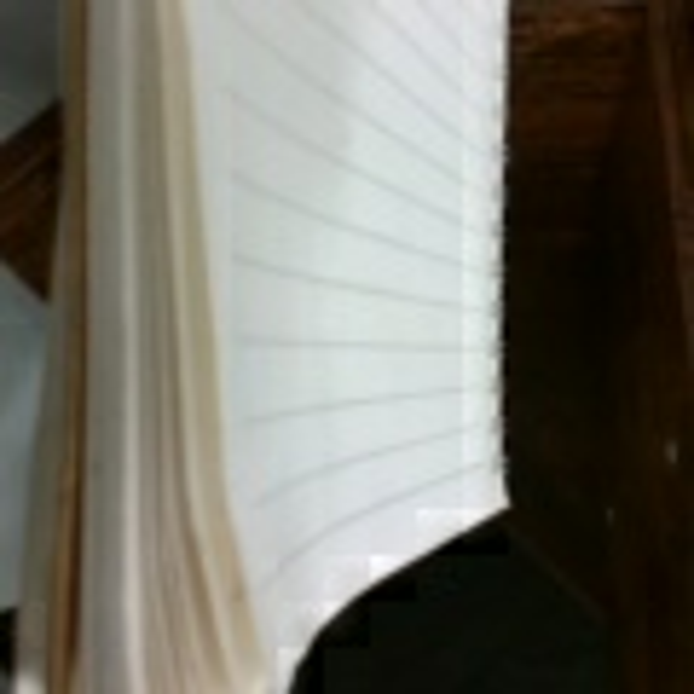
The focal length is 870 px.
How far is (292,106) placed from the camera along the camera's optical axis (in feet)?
0.33

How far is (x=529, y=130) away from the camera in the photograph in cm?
31.5

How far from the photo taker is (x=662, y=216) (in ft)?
0.81

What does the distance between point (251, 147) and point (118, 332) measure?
0.03 m

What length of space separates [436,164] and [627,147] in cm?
15.9

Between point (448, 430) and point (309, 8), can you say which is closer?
point (309, 8)

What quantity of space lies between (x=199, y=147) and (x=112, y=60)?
0.033 ft

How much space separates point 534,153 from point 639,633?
174mm

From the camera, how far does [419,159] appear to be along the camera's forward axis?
0.15 m

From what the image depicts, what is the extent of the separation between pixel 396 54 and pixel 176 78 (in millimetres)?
64

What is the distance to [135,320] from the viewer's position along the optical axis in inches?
3.02

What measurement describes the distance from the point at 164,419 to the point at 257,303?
0.02 m

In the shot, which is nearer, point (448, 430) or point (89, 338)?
point (89, 338)

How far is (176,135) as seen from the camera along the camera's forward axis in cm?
7.8

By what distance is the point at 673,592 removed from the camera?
0.25 meters

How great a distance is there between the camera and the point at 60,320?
3.18 inches

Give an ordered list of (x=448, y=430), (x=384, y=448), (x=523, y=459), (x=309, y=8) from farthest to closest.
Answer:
1. (x=523, y=459)
2. (x=448, y=430)
3. (x=384, y=448)
4. (x=309, y=8)

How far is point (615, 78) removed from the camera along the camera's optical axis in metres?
0.29

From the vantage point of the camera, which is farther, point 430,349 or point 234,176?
point 430,349

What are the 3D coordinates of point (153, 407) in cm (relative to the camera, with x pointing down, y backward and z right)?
(0.3, -7.7, -1.9)

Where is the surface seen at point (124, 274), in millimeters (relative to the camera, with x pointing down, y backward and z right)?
(-9, -77, -22)

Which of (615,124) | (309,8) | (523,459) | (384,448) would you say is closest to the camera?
(309,8)

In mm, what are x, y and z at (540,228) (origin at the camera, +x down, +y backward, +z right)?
(-63, -379, 72)
